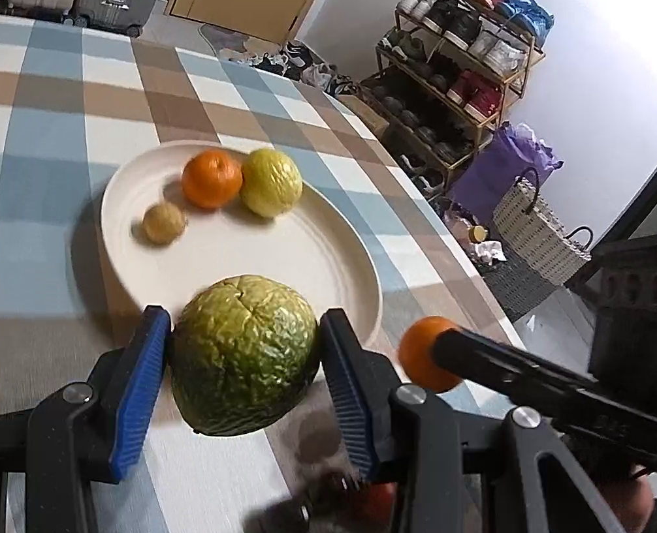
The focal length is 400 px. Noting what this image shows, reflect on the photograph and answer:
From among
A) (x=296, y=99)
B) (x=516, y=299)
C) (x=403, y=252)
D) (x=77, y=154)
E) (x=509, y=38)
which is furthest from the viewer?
(x=509, y=38)

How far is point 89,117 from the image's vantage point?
0.909ft

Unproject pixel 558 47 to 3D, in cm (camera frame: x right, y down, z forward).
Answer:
(109.0, -89.6, 138.7)

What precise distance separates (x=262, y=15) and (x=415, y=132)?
1.371 m

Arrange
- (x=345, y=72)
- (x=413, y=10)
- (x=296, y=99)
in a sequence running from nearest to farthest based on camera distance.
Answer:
(x=296, y=99) → (x=413, y=10) → (x=345, y=72)

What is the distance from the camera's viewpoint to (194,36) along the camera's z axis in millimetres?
1788

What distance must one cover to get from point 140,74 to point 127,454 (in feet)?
1.371

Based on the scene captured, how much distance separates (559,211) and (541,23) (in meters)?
0.778

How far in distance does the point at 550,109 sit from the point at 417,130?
0.638m

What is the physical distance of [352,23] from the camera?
215.5cm

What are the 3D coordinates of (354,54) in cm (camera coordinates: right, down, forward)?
(20.1, -125.9, 218.8)

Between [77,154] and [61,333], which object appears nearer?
[61,333]

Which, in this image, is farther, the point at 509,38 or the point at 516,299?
the point at 509,38

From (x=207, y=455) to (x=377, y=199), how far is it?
0.353 meters

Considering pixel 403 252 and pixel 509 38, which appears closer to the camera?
pixel 403 252

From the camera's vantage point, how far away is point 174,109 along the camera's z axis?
354 mm

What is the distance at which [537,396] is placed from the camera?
159mm

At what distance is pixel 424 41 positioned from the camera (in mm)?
1626

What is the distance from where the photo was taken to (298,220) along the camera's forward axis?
334 millimetres

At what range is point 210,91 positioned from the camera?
420mm

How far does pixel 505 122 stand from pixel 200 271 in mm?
1556

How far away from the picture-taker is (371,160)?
0.537 m

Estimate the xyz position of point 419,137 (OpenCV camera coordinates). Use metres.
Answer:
(0.410, -0.538, 1.652)
